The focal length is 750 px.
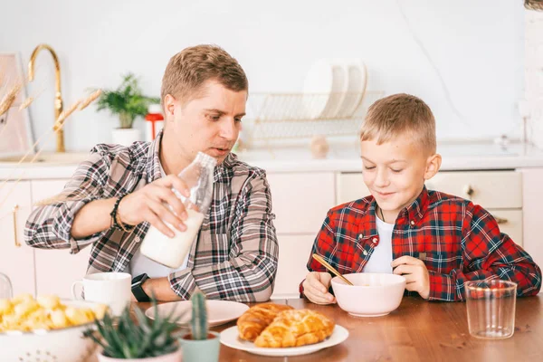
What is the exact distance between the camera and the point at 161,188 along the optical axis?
1.32 metres

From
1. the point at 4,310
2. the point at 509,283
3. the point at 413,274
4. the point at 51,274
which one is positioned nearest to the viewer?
the point at 4,310

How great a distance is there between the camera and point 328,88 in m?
3.29

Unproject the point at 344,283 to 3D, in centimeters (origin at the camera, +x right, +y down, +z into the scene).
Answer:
(15, 21, 152)

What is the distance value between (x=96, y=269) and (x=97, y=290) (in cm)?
49

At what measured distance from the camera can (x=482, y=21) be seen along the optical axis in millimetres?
3422

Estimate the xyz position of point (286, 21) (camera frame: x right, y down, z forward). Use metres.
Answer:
(0.07, -0.73, 3.44)

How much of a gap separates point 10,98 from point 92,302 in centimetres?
45

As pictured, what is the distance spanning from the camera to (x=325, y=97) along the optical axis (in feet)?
10.8

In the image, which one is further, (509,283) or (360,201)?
(360,201)

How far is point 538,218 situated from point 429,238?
1314 millimetres

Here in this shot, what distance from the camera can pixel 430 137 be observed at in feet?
5.86

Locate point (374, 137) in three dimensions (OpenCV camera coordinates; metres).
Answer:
(0.24, -0.10, 1.73)

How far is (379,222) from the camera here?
1.85m

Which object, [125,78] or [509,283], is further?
[125,78]

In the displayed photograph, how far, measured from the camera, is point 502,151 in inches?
121

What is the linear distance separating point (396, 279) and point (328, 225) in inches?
16.4

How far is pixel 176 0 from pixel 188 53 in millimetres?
1718

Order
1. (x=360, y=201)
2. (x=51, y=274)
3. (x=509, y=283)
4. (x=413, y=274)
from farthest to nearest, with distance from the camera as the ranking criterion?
(x=51, y=274) → (x=360, y=201) → (x=413, y=274) → (x=509, y=283)

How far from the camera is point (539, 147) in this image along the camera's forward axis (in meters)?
3.16

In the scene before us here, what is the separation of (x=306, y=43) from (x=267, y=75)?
9.1 inches

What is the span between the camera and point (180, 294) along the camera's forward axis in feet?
5.27

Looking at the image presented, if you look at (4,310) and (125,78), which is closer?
(4,310)
